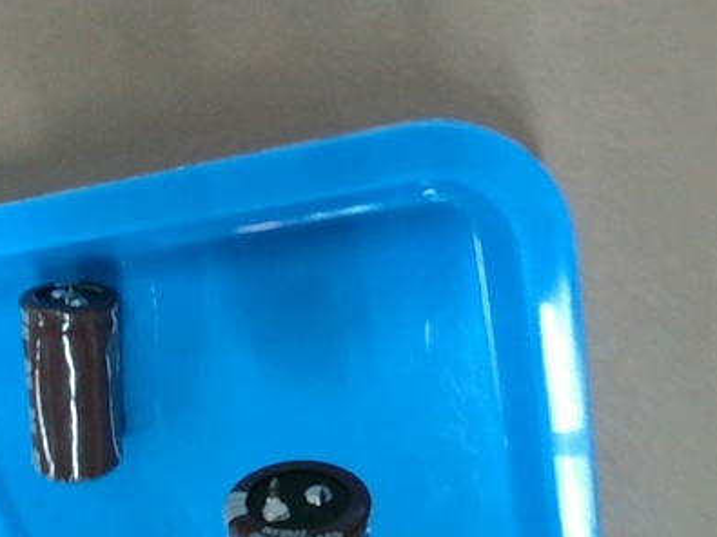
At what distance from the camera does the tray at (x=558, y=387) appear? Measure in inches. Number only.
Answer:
7.6
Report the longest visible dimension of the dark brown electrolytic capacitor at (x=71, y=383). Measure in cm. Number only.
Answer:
6.4
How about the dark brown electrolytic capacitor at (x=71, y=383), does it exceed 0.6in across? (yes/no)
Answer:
Yes.
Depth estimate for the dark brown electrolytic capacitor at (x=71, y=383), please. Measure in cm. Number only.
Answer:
21.9
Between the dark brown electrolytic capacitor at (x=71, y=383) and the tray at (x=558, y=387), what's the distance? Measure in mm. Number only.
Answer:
146
